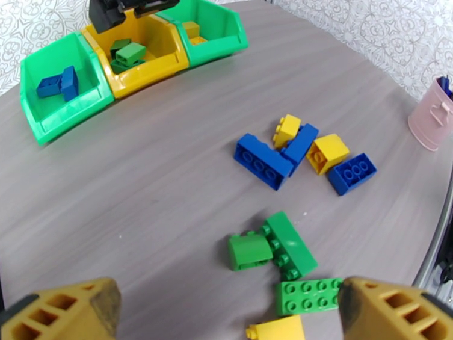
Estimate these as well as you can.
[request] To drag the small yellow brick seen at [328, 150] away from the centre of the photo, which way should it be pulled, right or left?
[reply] Right.
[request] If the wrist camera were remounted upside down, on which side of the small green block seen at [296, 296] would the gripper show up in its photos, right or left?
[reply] Right.
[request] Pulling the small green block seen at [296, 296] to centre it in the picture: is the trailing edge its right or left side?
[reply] Right.
